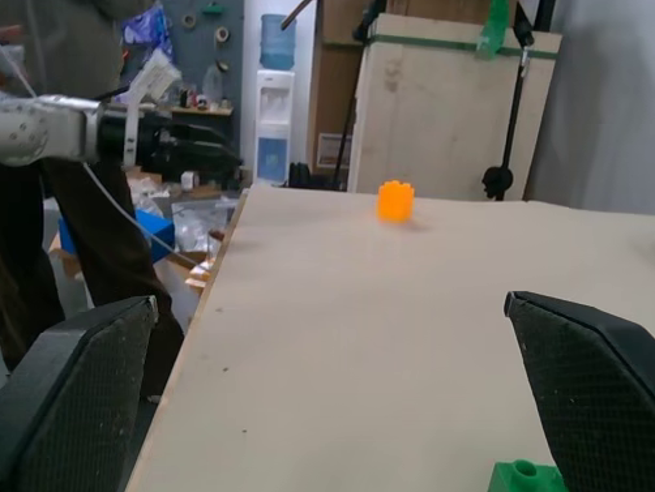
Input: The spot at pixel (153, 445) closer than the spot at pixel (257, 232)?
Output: Yes
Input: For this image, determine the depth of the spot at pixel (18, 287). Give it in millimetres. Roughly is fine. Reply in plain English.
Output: It's roughly 1186 millimeters from the lens.
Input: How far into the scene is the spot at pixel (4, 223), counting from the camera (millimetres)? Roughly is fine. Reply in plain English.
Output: Roughly 1132 millimeters from the viewpoint.
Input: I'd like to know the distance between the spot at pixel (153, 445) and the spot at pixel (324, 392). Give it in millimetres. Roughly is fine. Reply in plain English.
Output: They're about 94 millimeters apart.
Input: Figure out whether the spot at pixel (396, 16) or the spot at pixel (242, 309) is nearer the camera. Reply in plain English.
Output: The spot at pixel (242, 309) is the nearer one.
